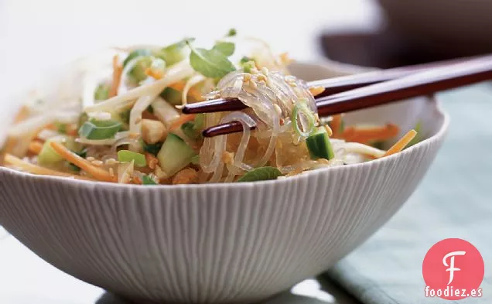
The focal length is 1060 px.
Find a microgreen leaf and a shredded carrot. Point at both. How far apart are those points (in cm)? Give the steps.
Microgreen leaf: at (210, 62), depth ≈ 40.4 cm
Shredded carrot: at (37, 168), depth ≈ 40.5 cm
Difference across the image ≈ 7.7 cm
Depth difference = 40.5 - 40.4 = 0.1 cm
Distance = sqrt(difference across the image^2 + depth difference^2) = sqrt(7.7^2 + 0.1^2) = 7.7 cm
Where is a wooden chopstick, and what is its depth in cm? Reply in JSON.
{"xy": [326, 83], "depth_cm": 41.5}
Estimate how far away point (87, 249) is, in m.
0.36
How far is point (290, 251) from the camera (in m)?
0.37
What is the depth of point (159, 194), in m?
0.33
